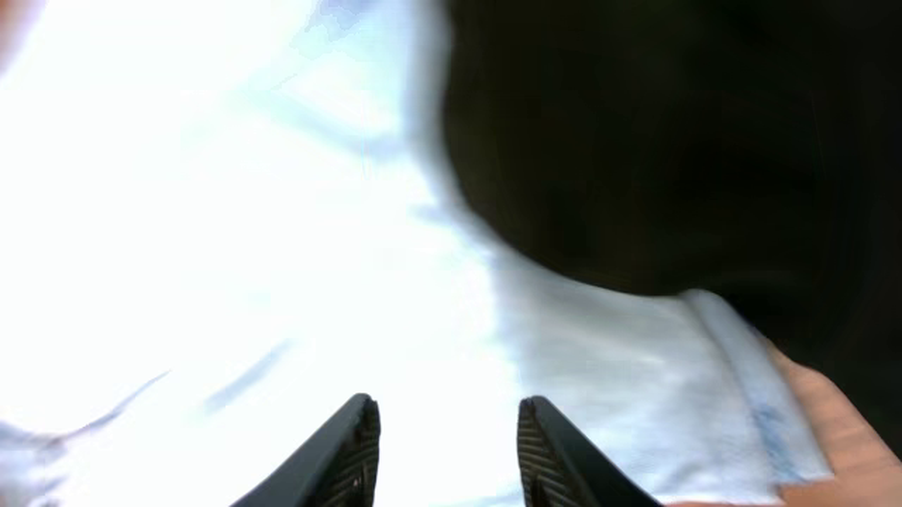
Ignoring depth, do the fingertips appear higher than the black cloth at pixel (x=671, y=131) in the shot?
No.
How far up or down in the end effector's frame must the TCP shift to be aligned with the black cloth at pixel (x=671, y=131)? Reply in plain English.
The gripper should go 0.050 metres up.
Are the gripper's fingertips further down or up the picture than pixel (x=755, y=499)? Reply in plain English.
The gripper's fingertips are further up in the picture.
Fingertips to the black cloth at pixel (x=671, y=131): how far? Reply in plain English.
About 0.093 metres.
